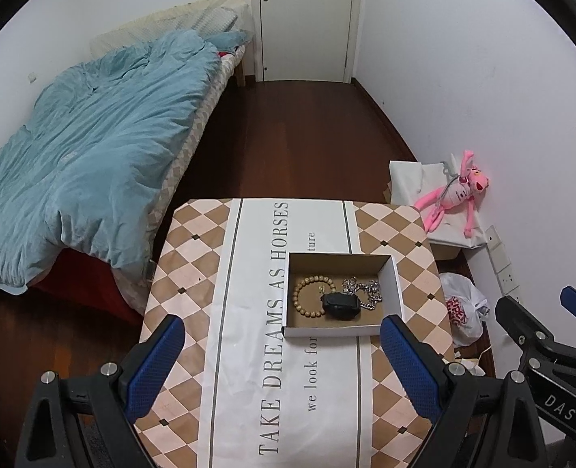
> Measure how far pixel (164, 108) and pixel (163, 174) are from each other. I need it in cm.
Roughly 24.0 centimeters
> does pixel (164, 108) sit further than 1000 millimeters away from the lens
Nope
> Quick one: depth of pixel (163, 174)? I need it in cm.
Roughly 57.9 centimeters
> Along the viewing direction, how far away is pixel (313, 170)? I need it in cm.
Roughly 131.0 centimeters
